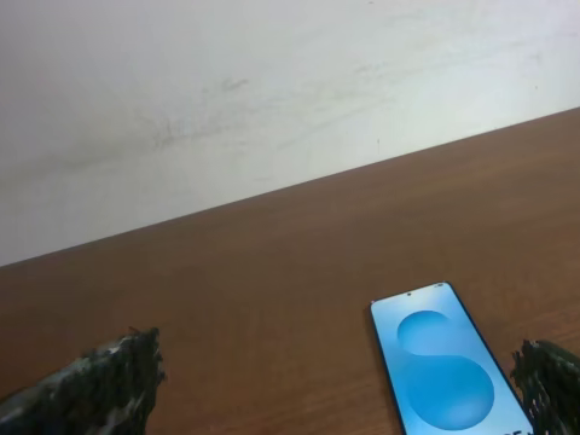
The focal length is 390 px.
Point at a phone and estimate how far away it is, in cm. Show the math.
Pixel: (454, 393)
Edge pixels: (392, 384), (491, 356)
Span in the image = √((491 − 392)² + (384 − 356)²) = 103 px
Physical span ≈ 7.4 cm
Distance from the camera = focal length × physical span / span in the image = 390 × 7.4 / 103 = 28.0 cm
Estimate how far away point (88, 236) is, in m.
0.635
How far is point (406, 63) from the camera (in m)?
0.576
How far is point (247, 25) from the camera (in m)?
0.525
